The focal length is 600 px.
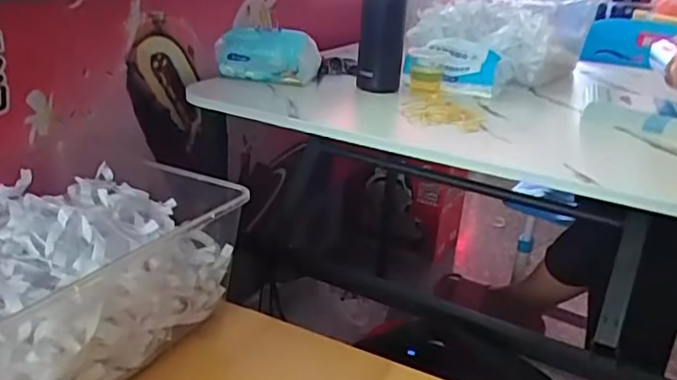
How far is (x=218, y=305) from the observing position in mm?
657

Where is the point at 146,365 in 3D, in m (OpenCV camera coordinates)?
(-0.180, 0.165, 0.565)

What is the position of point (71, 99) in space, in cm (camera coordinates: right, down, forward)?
(-32.2, -10.9, 72.9)

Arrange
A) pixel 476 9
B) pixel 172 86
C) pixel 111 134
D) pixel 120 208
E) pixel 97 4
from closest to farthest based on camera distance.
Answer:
1. pixel 120 208
2. pixel 97 4
3. pixel 111 134
4. pixel 172 86
5. pixel 476 9

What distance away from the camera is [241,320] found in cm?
65.2

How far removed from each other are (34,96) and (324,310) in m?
0.842

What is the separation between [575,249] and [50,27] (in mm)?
909

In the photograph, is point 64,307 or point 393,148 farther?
point 393,148

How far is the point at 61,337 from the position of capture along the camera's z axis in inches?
18.60

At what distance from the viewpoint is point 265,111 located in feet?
2.555

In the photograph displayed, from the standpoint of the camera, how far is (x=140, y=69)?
2.697ft

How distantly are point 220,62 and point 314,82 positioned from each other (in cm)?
14.4

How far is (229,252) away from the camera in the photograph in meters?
0.635

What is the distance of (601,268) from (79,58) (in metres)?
0.901

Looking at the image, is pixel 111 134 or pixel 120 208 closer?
pixel 120 208

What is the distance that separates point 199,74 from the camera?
2.937 feet

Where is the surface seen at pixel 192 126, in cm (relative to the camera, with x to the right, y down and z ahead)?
(-22.8, -9.9, 94.1)

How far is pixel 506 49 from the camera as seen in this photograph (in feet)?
3.532

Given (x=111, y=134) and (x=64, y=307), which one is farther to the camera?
(x=111, y=134)

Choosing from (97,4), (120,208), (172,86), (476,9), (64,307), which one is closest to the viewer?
(64,307)

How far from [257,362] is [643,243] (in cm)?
48.2

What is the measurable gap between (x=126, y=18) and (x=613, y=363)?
2.417ft

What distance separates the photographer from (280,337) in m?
0.636
